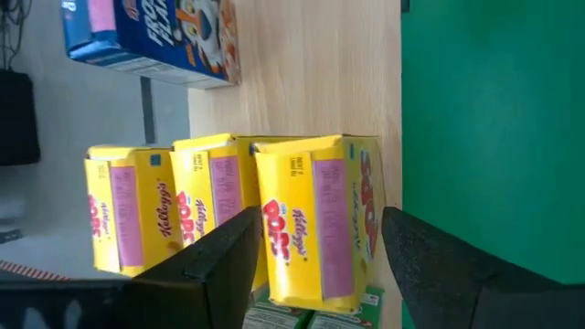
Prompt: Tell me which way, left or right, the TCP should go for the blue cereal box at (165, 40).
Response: Left.

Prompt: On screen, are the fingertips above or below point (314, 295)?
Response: Above.

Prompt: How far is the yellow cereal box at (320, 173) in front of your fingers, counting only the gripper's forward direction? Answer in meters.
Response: 0.011 meters.

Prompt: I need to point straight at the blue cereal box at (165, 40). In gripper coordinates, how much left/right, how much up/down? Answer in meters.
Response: 0.092 meters to the left / 0.067 meters up.

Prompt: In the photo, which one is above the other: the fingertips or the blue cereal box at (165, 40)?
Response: The blue cereal box at (165, 40).

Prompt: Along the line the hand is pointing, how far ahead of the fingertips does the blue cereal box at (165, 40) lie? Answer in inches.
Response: 4.1 inches.

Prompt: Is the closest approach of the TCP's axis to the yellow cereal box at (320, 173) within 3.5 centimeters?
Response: Yes.

